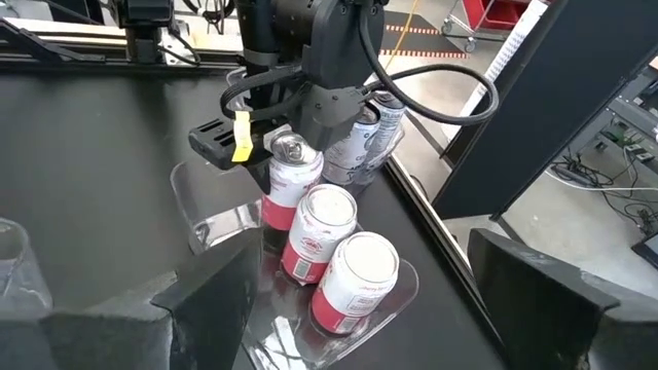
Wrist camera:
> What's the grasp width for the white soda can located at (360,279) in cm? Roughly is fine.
About 6 centimetres across.
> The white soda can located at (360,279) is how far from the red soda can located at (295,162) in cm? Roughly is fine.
They're about 14 centimetres apart.
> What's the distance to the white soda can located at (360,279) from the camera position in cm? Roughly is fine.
30 centimetres from the camera.
